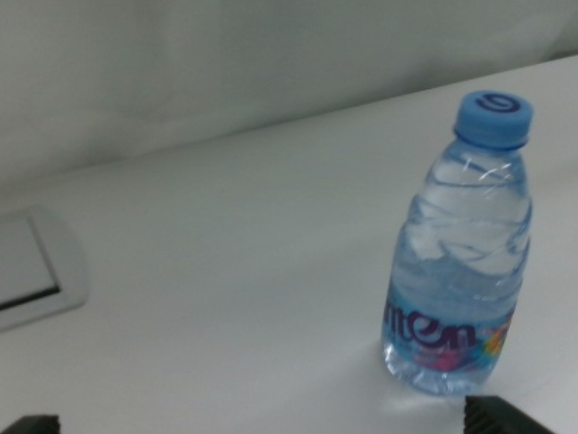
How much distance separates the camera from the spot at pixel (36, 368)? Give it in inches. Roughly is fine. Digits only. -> 14
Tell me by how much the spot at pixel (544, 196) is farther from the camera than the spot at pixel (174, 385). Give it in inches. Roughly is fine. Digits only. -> 6
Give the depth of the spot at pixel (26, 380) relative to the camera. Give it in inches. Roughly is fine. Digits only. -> 14
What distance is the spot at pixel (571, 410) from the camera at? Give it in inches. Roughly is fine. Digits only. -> 13
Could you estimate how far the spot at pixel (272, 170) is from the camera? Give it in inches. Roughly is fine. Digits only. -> 19
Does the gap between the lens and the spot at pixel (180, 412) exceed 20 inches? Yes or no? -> No.
